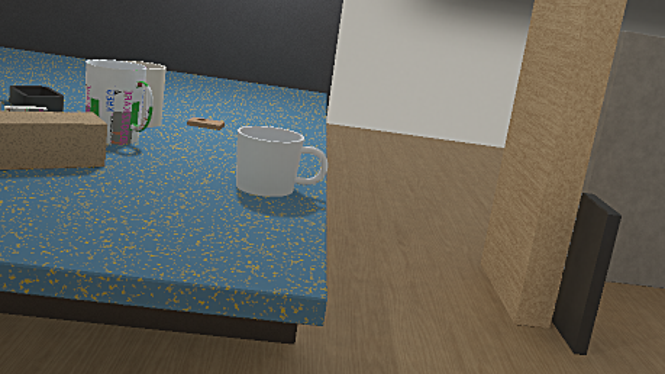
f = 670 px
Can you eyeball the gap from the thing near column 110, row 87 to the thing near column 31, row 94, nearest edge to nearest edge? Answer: 0.144 m
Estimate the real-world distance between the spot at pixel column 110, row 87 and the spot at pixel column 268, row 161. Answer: 0.310 m
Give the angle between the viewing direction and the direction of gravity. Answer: 74 deg
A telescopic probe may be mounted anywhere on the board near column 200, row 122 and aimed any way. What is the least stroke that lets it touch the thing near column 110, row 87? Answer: 0.146 m
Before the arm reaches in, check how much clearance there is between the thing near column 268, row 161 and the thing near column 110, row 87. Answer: 0.184 m
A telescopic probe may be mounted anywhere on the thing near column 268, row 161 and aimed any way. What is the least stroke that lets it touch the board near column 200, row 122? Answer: 0.299 m
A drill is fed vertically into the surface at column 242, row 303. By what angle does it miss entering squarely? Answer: 90 deg
